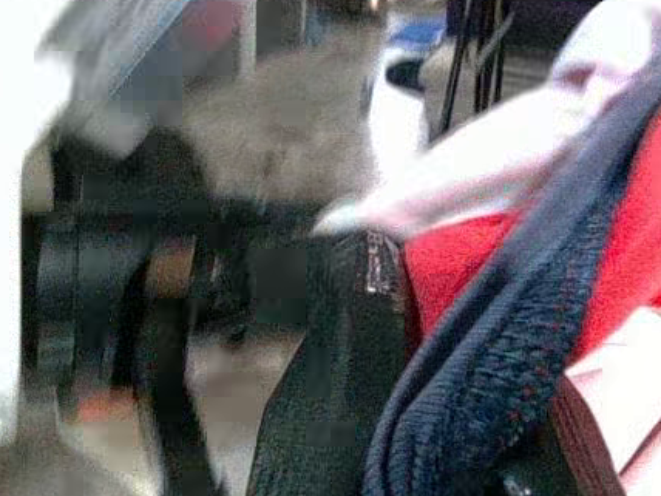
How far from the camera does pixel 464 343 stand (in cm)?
6.2

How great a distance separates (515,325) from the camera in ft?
0.205

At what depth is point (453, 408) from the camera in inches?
2.33

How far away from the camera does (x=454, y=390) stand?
60 millimetres

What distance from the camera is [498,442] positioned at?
0.058 meters

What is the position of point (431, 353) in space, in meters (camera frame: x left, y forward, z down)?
(-0.010, 0.064, 0.011)

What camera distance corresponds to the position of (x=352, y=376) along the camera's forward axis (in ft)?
0.212

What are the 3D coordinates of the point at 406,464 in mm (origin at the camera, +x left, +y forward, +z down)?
(-7, 58, 20)

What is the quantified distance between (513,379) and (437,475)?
12mm

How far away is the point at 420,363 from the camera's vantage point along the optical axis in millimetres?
63

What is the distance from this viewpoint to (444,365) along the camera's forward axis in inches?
2.42

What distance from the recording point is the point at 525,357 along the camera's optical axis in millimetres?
61

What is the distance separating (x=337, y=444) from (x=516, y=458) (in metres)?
0.017

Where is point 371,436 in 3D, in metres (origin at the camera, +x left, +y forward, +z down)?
(-0.004, 0.060, 0.018)
